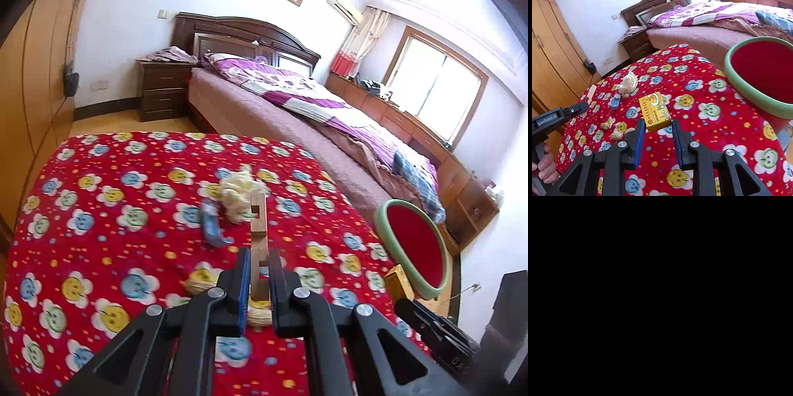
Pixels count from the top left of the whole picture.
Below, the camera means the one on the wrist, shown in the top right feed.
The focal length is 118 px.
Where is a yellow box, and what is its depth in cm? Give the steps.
Location: (655, 112)
Edges: (643, 116), (666, 107)
Size in pixels = √((666 - 643)² + (116 - 107)²) = 25 px
Real size ≈ 2.6 cm
Distance from the camera = focal length × real size / size in pixels = 118 × 2.6 / 25 = 12.3 cm
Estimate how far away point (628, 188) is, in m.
0.130
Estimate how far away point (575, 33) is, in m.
1.441
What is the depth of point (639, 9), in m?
1.680
